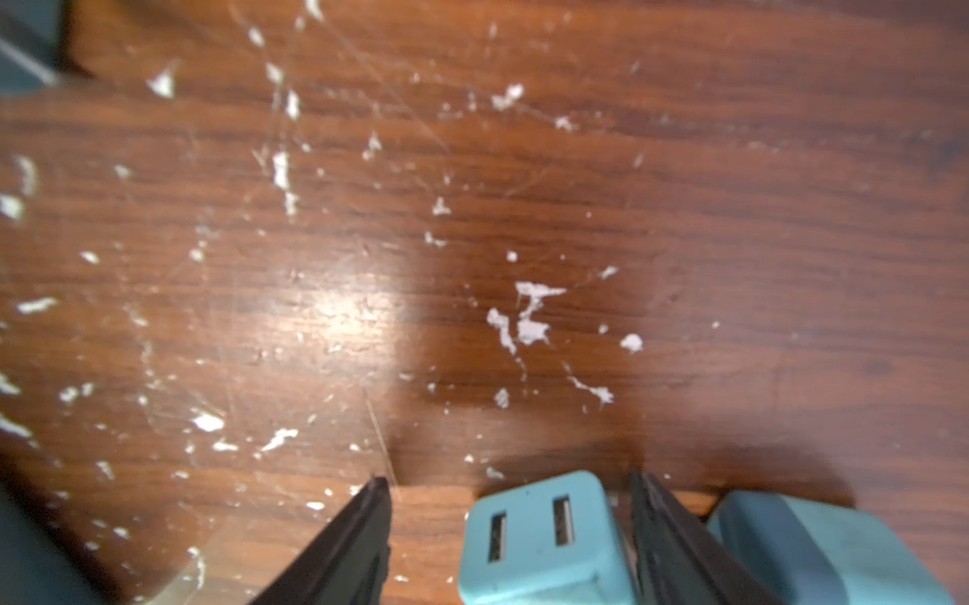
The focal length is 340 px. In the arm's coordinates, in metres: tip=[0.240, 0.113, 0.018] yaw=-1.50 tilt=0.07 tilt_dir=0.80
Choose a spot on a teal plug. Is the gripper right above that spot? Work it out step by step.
Teal plug: pixel (543, 538)
Where the gripper would land: (497, 498)
Error right in the picture ≈ 0.012 m
Error up in the picture ≈ 0.000 m
Picture right, in the arm's axes = (cos(yaw), sin(yaw)) = (cos(-1.50), sin(-1.50)) = (0.071, -0.997)
Picture up, in the arm's axes = (-sin(yaw), cos(yaw)) = (0.997, 0.071)
Move = error right × picture right + error up × picture up = 0.012 × (0.071, -0.997) + 0.000 × (0.997, 0.071) = (0.001, -0.012) m
Target = tip + move = (0.240, 0.113) + (0.001, -0.012) = (0.241, 0.101) m
Distance to move = √(0.001² + (-0.012)²) = 0.012 m
Lined up (within 0.02 m)? 0.012 < 0.02, so yes
